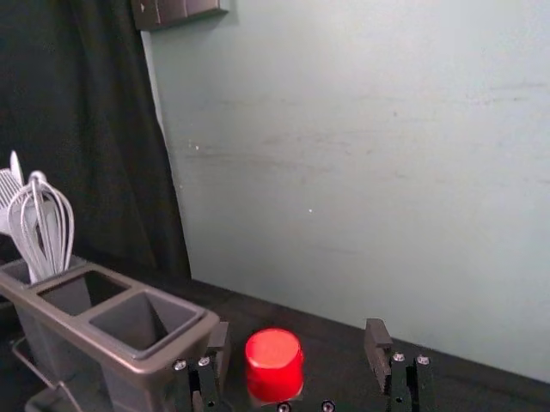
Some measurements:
Which is more close to camera, the spot at (455, 191) or the cap at (273, 365)? Answer in a sentence.
Answer: Comparing the spot at (455, 191) with the cap at (273, 365), the nearer to the camera is the cap at (273, 365).
Tell me how far into the scene the spot at (125, 201) sits, measured from the camera. Give it in inches. Answer in a sentence.
Answer: As far as I can tell, the spot at (125, 201) is 36.5 in from the camera.
I need the actual distance from the spot at (125, 201) to the spot at (455, 191), not the on-screen one. Give it in inches. Answer in a sentence.
Answer: The distance separating the spot at (125, 201) and the spot at (455, 191) is roughly 31.7 in.
